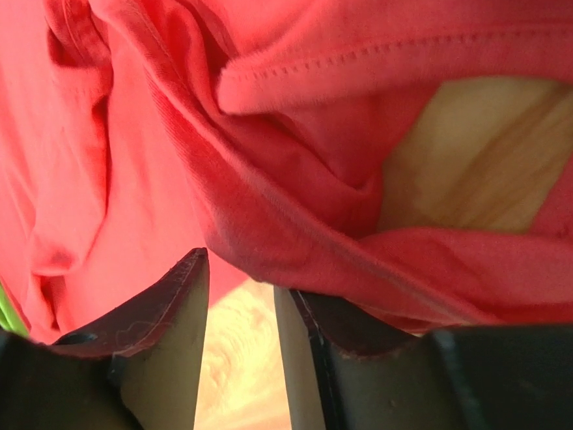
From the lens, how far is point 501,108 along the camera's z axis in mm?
93

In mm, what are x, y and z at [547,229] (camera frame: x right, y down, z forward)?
(57, 3, 97)

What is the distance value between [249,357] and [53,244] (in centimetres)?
18.2

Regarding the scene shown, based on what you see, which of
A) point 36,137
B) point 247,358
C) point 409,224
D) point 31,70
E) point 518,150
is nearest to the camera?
point 518,150

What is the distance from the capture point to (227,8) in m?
0.120

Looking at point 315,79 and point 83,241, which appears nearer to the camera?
point 315,79

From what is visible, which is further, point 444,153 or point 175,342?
point 444,153

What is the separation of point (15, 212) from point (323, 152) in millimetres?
367

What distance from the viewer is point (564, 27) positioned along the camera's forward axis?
0.080 metres

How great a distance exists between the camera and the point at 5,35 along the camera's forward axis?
0.760ft

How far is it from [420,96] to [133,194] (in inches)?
5.89

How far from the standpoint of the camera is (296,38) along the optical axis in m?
0.103

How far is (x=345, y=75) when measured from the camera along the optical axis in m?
0.101

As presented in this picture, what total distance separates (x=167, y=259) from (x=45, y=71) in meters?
0.123

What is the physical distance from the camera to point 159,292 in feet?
0.335

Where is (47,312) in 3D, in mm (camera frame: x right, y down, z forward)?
(-219, 89, 363)

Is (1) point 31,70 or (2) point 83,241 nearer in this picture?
(1) point 31,70

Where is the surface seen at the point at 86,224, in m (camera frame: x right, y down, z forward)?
(-0.122, 0.006, 0.245)

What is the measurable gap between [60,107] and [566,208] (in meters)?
0.206

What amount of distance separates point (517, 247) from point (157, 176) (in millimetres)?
140

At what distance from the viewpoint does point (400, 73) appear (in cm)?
9.6

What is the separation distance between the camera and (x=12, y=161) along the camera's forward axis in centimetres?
30.4

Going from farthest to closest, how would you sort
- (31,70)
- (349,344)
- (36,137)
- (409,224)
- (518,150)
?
(36,137) → (31,70) → (409,224) → (518,150) → (349,344)
